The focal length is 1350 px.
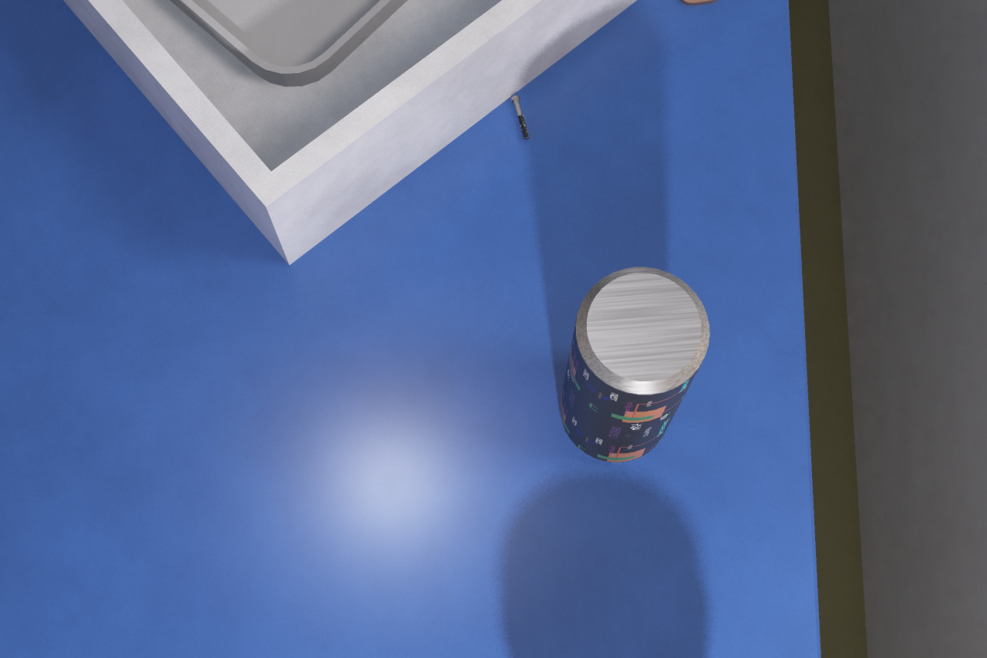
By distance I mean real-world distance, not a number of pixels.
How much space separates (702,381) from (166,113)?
0.988ft

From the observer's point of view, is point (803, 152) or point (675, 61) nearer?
point (675, 61)

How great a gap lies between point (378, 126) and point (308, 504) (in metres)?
0.182

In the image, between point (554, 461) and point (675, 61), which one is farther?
point (675, 61)

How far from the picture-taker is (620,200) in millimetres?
693

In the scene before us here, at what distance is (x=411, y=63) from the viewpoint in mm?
713

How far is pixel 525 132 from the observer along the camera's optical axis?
701 millimetres

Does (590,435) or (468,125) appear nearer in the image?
(590,435)

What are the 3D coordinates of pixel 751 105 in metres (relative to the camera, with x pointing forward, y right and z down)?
(0.710, 0.135, -0.117)

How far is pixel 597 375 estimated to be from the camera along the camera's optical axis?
1.736 ft

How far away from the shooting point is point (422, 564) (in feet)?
2.087

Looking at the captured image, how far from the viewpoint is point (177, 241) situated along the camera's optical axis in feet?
2.249

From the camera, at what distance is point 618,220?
0.689 metres

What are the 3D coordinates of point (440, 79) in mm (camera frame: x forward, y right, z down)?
(634, -25, -117)

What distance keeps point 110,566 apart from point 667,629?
262 mm

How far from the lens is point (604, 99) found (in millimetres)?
710

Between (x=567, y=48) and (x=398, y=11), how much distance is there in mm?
93
